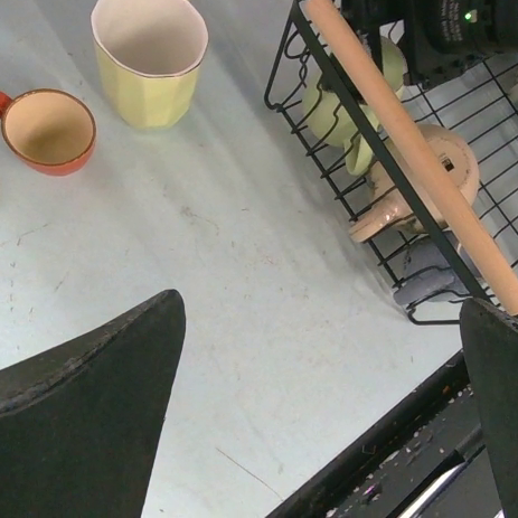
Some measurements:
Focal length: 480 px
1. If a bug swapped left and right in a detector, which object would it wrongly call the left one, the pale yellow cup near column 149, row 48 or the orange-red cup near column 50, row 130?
The pale yellow cup
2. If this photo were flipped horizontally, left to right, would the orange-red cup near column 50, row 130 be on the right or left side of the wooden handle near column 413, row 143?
Right
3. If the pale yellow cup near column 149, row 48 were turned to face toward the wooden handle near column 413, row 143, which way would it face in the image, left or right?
Right
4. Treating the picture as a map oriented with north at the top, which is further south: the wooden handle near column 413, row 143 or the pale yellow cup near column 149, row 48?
The wooden handle
